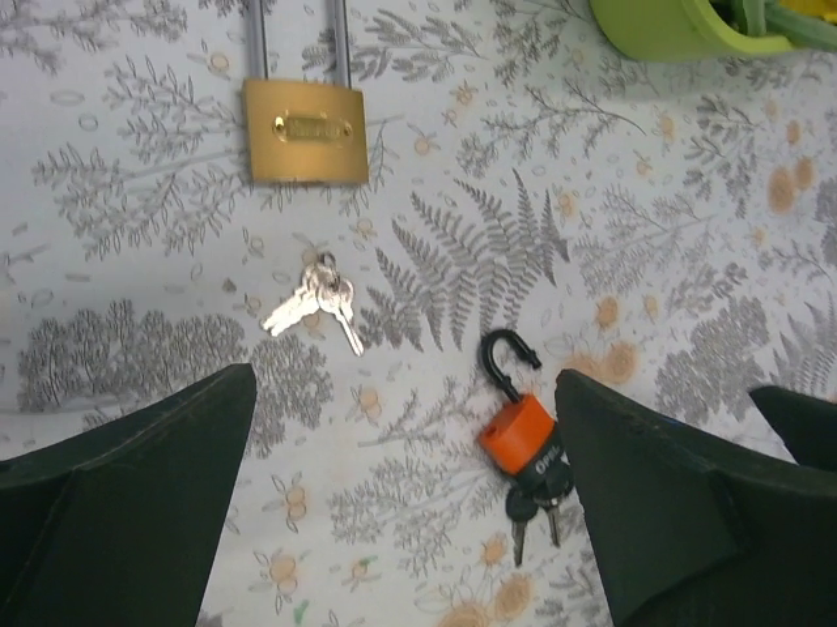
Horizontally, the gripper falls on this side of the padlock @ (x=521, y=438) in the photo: left
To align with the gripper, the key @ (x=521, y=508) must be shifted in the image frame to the left.
